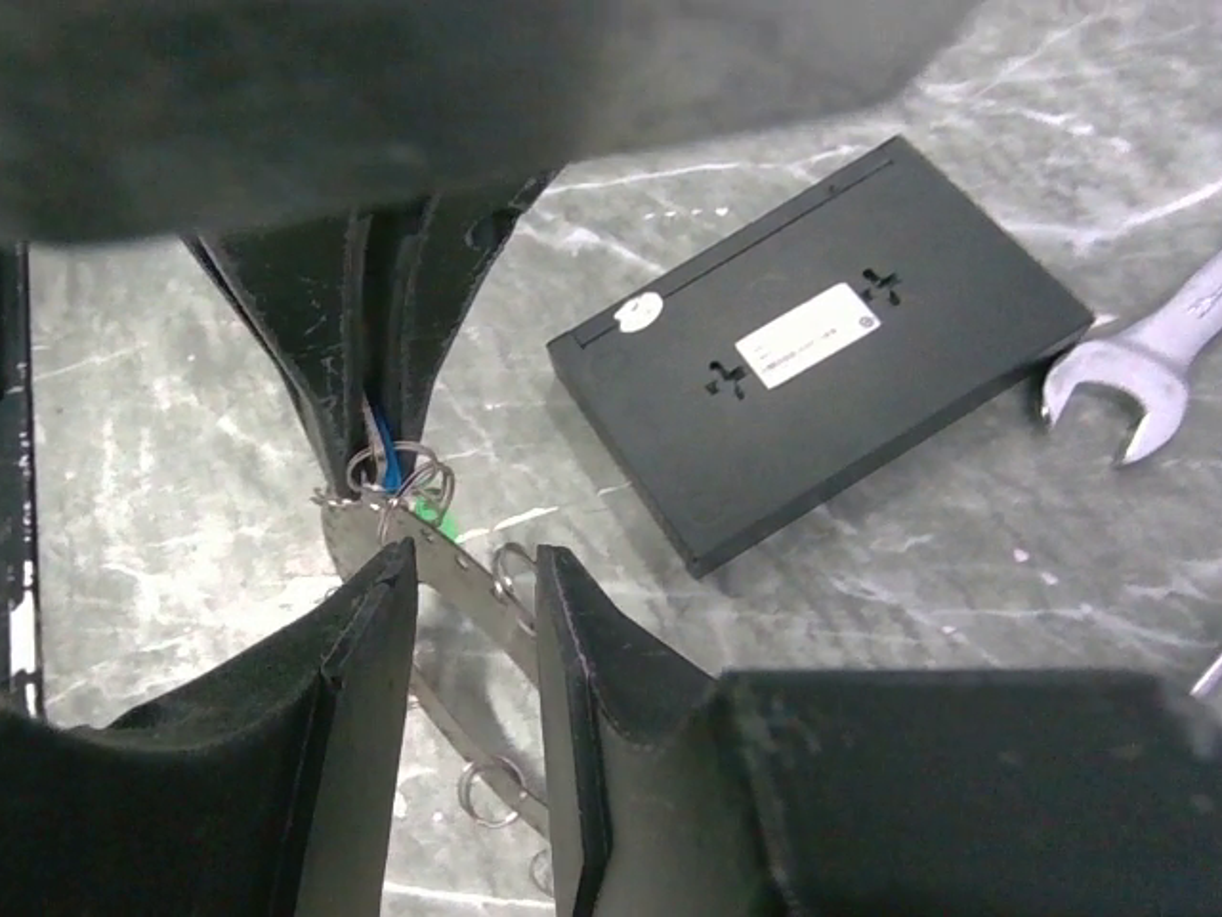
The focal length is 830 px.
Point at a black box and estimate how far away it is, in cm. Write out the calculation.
Position in the image: (747, 411)
Opposite edges: (619, 463), (999, 228)
Span in the image = √((999 - 619)² + (463 - 228)²) = 447 px
Physical span ≈ 15.8 cm
Depth = focal length · physical span / span in the image = 830 · 15.8 / 447 = 29.3 cm
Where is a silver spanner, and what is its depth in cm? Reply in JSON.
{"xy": [1137, 362], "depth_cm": 28.1}
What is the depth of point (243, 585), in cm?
32.8
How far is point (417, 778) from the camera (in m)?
0.288
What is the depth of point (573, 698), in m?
0.081
